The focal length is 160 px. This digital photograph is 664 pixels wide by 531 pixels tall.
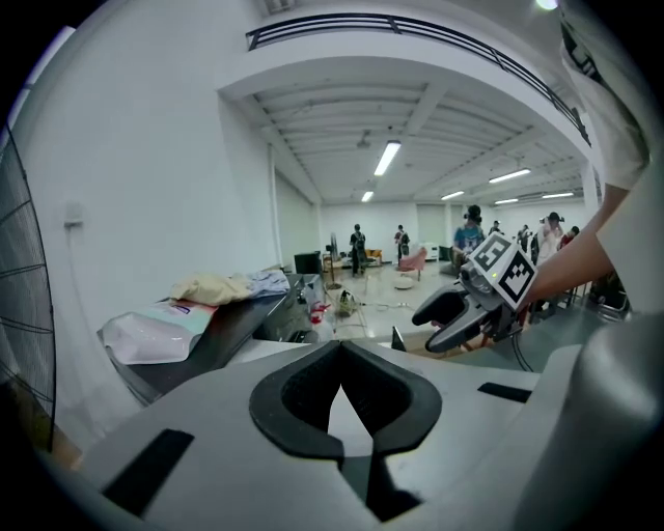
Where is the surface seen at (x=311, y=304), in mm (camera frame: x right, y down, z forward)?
(-256, 404, 1595)

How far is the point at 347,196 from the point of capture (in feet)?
16.256

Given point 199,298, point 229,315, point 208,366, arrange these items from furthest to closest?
point 229,315
point 199,298
point 208,366

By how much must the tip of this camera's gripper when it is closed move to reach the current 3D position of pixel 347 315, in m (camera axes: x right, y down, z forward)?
(0.162, 0.752, 2.338)

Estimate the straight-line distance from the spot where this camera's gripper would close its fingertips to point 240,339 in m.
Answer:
0.230

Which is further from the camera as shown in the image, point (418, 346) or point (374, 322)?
point (374, 322)

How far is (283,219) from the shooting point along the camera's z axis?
8.893 ft

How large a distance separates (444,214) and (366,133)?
4.453 m

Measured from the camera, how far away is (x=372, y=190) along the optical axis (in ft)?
14.885

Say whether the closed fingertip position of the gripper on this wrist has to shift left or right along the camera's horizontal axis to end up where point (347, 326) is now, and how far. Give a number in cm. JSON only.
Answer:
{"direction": "right", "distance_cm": 14.3}

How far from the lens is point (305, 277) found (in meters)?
2.189

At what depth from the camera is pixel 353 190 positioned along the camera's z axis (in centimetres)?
461.3

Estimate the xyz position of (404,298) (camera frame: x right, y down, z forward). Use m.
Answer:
(1.343, 0.647, 2.950)

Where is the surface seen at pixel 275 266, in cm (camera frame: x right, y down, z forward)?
(-82.4, 0.4, 204.3)

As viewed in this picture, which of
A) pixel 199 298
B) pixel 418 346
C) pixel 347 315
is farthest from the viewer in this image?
pixel 347 315

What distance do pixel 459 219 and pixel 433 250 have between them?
1.547 metres

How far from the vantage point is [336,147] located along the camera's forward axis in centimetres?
241.1

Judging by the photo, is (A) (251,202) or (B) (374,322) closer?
(A) (251,202)

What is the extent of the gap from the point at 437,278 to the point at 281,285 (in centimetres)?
447.1

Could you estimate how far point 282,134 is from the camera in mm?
1892

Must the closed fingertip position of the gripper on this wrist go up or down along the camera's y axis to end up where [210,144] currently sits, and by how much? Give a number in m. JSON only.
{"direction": "up", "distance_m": 0.981}

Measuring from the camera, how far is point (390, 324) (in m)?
2.115

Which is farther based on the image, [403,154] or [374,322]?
[403,154]

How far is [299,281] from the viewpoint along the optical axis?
0.595m

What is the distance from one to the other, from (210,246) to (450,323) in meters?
1.339

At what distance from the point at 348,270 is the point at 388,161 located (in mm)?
3718

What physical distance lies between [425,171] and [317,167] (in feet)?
8.594
